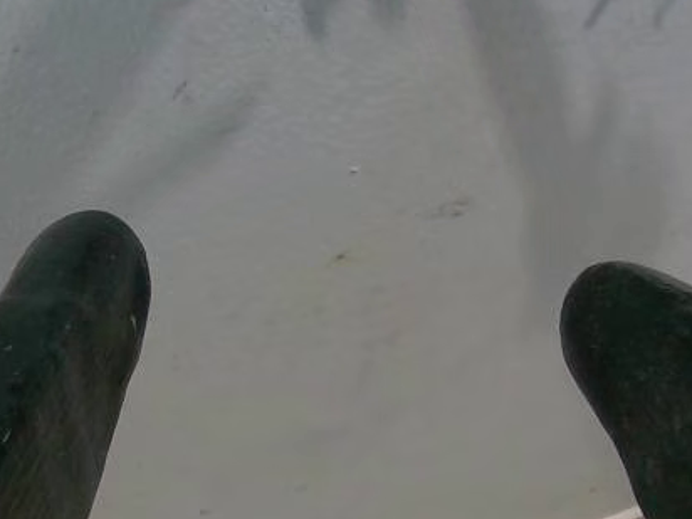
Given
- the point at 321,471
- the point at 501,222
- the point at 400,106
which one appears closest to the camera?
the point at 400,106

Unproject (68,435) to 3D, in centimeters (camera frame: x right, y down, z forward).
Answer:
(-2.9, 1.8, 7.1)

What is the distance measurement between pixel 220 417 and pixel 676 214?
37.9 cm

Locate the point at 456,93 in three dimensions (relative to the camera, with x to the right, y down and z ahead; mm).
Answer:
(58, -88, 365)

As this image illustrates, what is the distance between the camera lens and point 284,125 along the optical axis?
0.328 m

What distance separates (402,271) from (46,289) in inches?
14.61

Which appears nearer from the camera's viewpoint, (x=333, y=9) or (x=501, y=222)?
(x=333, y=9)

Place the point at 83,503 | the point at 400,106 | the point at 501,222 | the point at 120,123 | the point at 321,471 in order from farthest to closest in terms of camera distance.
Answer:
the point at 321,471
the point at 501,222
the point at 400,106
the point at 120,123
the point at 83,503

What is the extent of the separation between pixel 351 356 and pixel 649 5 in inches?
11.14

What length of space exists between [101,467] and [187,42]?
229 millimetres

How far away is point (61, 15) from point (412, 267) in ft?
0.864

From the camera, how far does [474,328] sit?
0.522 m

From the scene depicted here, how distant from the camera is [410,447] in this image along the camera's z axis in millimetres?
595

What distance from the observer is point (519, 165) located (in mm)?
427

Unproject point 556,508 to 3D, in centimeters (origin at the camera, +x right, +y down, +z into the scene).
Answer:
(26.5, 31.3, 88.3)

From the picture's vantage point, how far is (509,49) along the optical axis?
362 mm

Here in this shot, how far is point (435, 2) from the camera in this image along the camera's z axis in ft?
1.058

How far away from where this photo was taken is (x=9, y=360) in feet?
0.214

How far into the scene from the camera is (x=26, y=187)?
28.9 centimetres

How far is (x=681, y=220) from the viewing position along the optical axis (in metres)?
0.557

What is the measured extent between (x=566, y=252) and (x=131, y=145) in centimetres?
33.7

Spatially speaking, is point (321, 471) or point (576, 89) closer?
point (576, 89)

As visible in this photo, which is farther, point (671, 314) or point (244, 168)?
point (244, 168)
